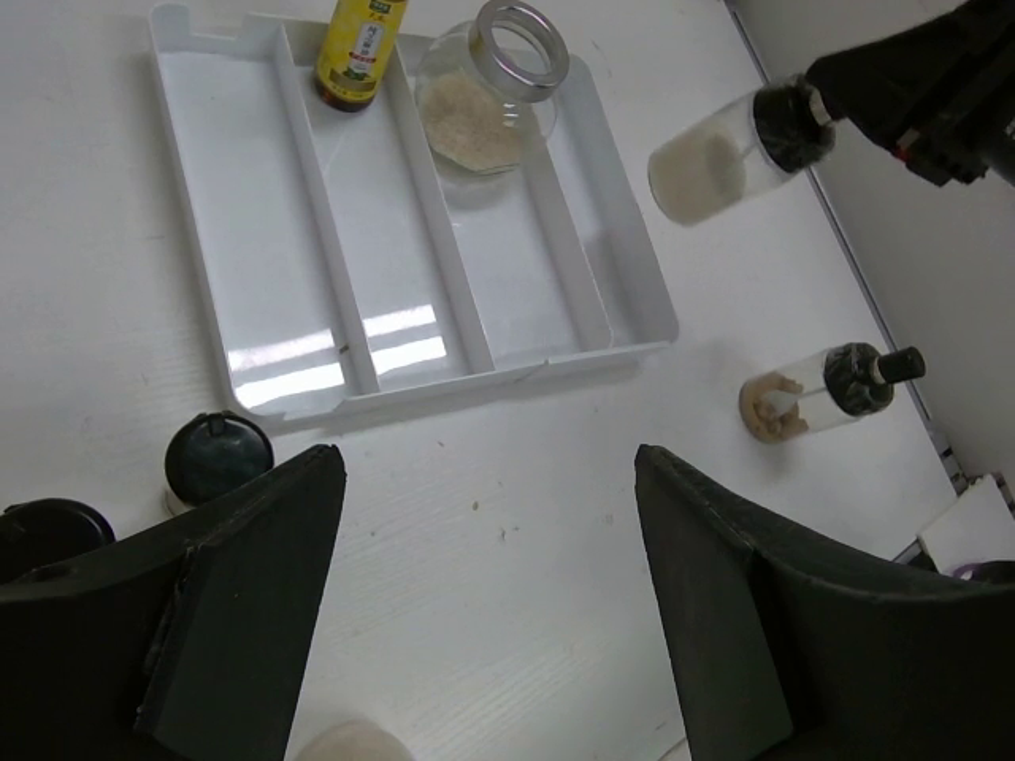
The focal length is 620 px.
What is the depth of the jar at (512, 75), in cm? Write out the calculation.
Actual size: about 11.5 cm
Edge pixels: (428, 139), (562, 38)
Apparent size = sqrt((562 - 428)^2 + (139 - 38)^2) = 168 px
Depth = focal length * actual size / apparent size = 620 * 11.5 / 168 = 42.4 cm
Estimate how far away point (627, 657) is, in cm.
42.6
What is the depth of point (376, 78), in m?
0.423
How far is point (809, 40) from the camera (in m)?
0.761
